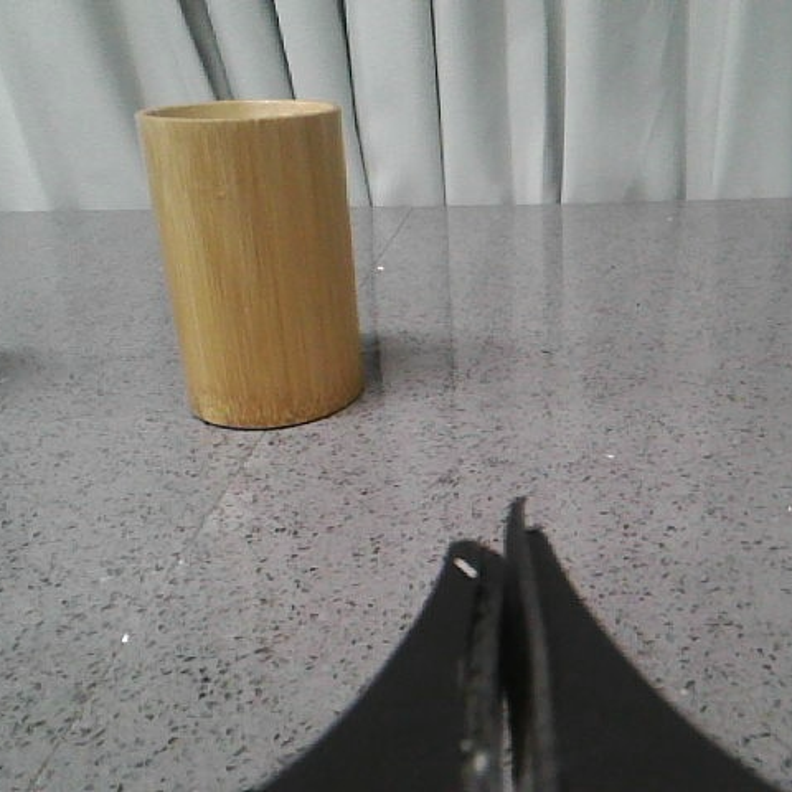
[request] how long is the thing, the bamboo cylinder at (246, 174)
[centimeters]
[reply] 14.8 centimeters
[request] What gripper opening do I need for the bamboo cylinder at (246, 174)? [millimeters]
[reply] 76 millimeters
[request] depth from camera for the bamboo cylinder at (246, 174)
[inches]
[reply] 12.3 inches
